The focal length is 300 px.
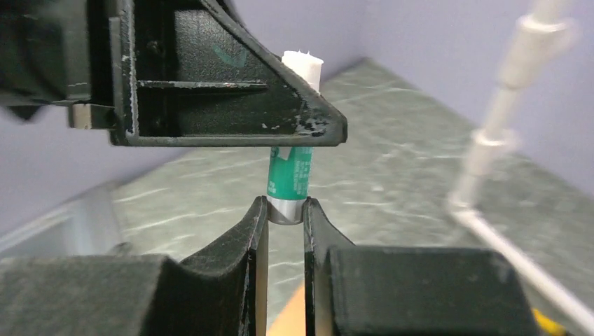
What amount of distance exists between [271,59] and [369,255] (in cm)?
10.4

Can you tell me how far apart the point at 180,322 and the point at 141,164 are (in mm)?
701

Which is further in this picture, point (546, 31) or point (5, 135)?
point (5, 135)

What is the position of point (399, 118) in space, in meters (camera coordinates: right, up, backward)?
(0.217, 0.107, -0.677)

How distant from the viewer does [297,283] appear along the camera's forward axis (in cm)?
47.8

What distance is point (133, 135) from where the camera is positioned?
117 mm

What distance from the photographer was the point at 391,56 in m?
0.767

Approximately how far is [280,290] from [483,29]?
0.570 metres

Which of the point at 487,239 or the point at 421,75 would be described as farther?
the point at 421,75

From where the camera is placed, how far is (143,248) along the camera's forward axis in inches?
21.68

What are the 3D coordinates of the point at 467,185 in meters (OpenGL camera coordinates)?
(0.247, -0.029, -0.452)

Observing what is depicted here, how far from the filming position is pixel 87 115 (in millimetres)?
113

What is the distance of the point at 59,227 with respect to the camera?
23.63 inches

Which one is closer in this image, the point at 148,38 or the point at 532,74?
the point at 148,38

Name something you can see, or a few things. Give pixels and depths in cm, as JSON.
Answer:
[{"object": "green-and-white glue stick", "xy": [291, 175], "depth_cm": 13.5}]

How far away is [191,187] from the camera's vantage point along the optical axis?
624 mm

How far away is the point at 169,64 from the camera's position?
0.125 metres

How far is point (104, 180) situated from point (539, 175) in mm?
855
